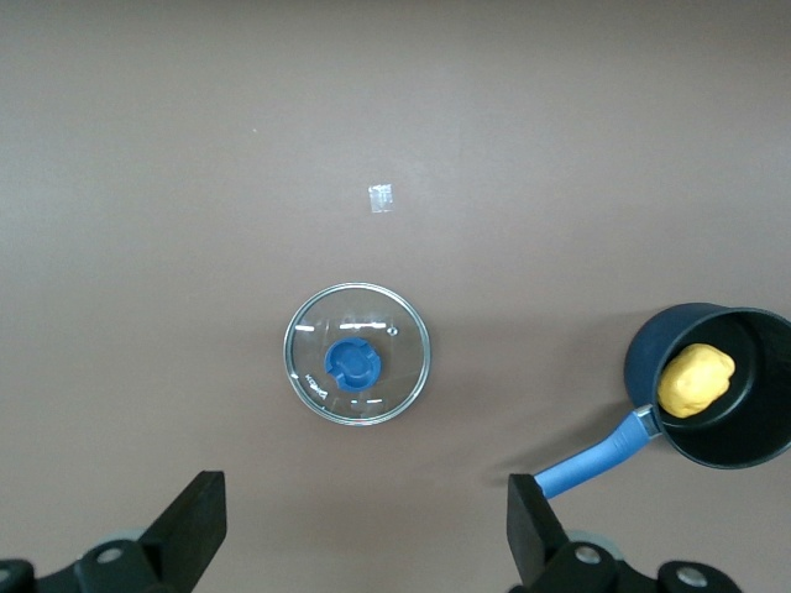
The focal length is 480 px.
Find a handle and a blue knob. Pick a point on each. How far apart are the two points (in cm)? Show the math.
Handle: at (638, 426), depth ≈ 49.2 cm
Blue knob: at (352, 361), depth ≈ 51.5 cm
Gap across the image ≈ 30.4 cm
Depth gap = 51.5 − 49.2 = 2.3 cm
Distance = √(gap across the image² + depth gap²) = √(30.4² + 2.3²) = 30.5 cm
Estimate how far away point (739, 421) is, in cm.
54.6
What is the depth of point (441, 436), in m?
0.578
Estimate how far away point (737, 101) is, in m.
0.521
